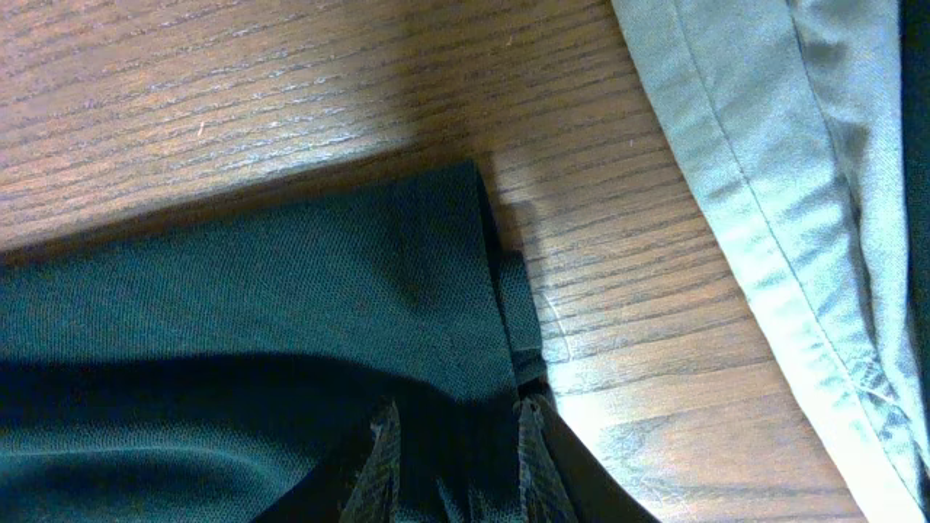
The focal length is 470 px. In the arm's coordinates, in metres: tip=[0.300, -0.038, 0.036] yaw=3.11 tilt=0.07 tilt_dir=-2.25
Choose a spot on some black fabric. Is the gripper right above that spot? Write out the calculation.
Black fabric: pixel (211, 342)
Where the gripper would land: (455, 341)
Offset right in the image ≈ -0.070 m
Offset up in the image ≈ -0.003 m
Image right, in the arm's axes = (cos(yaw), sin(yaw)) = (cos(3.11), sin(3.11)) = (-1.000, 0.032)
Image up, in the arm's axes = (-sin(yaw), cos(yaw)) = (-0.032, -1.000)
Move = offset right × image right + offset up × image up = -0.070 × (-1.000, 0.032) + (-0.003) × (-0.032, -1.000) = (0.070, 0.001) m
Goal = tip + move = (0.300, -0.038) + (0.070, 0.001) = (0.370, -0.037) m
Length of the move = √(0.070² + 0.001²) = 0.070 m
Lined up (within 0.02 m)? 0.070 ≥ 0.02, so no
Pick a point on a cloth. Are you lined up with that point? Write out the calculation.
Cloth: pixel (770, 74)
Where the gripper would land: (455, 341)
Offset right in the image ≈ 0.074 m
Offset up in the image ≈ 0.068 m
Image right, in the arm's axes = (cos(yaw), sin(yaw)) = (cos(3.11), sin(3.11)) = (-1.000, 0.032)
Image up, in the arm's axes = (-sin(yaw), cos(yaw)) = (-0.032, -1.000)
Move = offset right × image right + offset up × image up = 0.074 × (-1.000, 0.032) + 0.068 × (-0.032, -1.000) = (-0.076, -0.066) m
Goal = tip + move = (0.300, -0.038) + (-0.076, -0.066) = (0.224, -0.104) m
Length of the move = √((-0.076)² + (-0.066)²) = 0.101 m
Lined up (within 0.02 m)? 0.101 ≥ 0.02, so no
